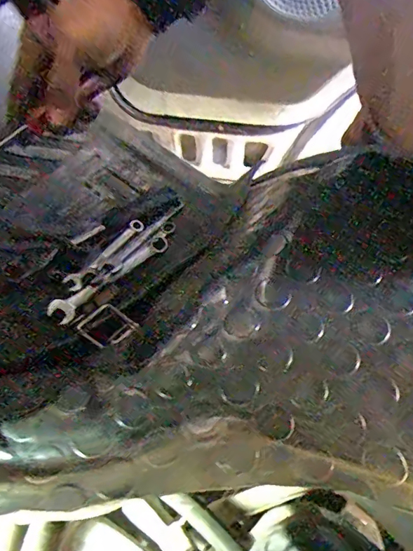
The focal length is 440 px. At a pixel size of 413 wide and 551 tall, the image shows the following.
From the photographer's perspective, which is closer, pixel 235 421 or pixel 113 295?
pixel 235 421

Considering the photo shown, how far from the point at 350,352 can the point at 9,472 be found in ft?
0.651

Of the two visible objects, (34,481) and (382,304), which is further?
(382,304)

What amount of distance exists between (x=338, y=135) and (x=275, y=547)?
0.730 meters

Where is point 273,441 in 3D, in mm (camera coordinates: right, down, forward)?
(36, 89, 228)

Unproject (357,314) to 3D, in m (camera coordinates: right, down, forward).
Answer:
(0.092, 0.024, 0.265)

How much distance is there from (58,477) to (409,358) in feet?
0.665

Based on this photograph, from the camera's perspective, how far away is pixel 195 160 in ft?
3.063

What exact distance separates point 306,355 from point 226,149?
714 millimetres

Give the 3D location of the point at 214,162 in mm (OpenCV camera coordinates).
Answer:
(16, -231, 936)

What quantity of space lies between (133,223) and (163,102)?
12.61 inches

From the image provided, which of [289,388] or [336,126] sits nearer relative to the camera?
[289,388]

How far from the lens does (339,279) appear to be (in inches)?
10.99

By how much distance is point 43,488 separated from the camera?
21.0cm

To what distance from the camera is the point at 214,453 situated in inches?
8.83

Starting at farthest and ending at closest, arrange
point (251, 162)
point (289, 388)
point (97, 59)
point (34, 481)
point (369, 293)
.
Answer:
point (251, 162)
point (97, 59)
point (369, 293)
point (289, 388)
point (34, 481)

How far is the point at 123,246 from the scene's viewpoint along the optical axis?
21.57 inches

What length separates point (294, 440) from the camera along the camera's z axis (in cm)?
22.9

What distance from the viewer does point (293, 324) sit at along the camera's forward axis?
0.263 metres

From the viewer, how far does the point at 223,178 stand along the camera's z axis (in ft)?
3.201

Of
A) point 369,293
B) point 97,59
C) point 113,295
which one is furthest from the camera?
point 97,59

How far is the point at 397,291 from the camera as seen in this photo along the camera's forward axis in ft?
0.887

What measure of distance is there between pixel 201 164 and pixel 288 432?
2.553ft
